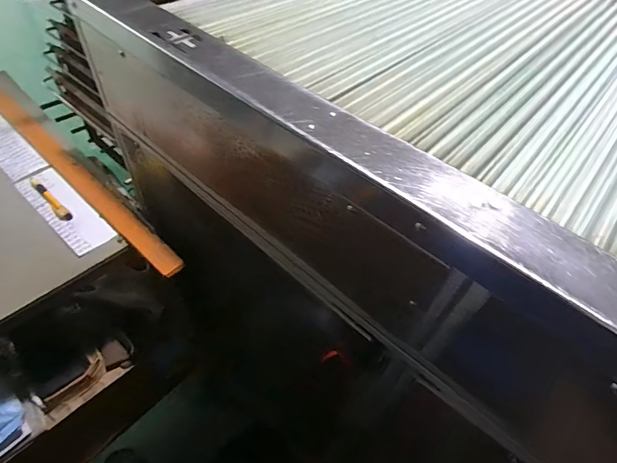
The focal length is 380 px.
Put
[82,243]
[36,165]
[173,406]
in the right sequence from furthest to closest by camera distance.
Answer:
[173,406], [36,165], [82,243]

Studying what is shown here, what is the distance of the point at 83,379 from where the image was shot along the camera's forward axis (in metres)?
0.637

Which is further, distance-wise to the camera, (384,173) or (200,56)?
(200,56)

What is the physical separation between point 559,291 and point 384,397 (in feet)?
1.820

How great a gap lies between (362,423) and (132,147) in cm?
64.2

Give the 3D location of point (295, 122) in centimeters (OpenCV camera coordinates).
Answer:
(-1.1, -9.6, 33.4)

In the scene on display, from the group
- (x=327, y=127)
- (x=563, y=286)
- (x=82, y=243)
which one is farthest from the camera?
(x=82, y=243)

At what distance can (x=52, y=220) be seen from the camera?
568mm

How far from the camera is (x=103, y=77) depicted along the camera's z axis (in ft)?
1.781

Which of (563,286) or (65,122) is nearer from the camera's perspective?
(563,286)

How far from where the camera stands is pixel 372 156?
31.0 cm

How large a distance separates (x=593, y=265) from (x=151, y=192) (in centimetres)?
68.3

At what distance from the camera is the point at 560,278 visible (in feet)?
0.802

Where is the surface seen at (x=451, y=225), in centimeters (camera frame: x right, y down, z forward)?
(10.3, -0.5, 27.2)

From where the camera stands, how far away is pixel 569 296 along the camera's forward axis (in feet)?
0.785

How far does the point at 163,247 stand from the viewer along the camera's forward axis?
53.0cm

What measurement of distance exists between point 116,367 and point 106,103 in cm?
45.2

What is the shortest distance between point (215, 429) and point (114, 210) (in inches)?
32.65

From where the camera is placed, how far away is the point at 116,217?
57.6 cm

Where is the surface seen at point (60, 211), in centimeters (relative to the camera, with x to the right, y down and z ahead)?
(-37.4, -3.0, 57.3)

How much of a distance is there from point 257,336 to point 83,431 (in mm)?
510

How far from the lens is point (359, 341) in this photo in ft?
2.490

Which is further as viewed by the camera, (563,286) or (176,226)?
(176,226)
